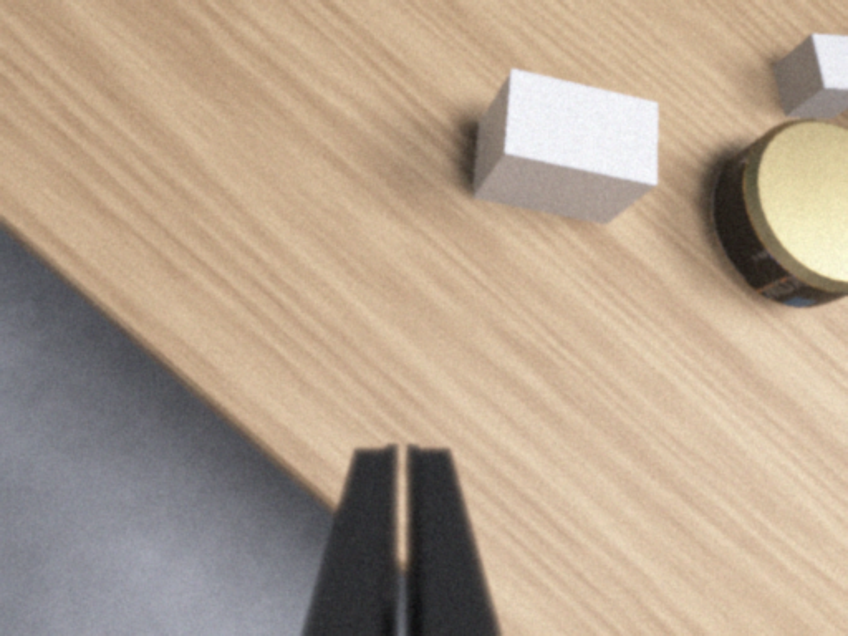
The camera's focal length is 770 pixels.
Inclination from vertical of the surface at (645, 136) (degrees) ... 90
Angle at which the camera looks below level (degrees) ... 70
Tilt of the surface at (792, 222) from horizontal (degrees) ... 0
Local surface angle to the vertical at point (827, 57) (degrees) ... 89
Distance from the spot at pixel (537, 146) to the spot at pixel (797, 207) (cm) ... 13
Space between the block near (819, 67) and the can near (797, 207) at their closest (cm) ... 2
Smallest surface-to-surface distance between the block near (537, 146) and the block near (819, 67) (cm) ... 11
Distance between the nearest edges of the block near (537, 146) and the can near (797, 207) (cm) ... 5
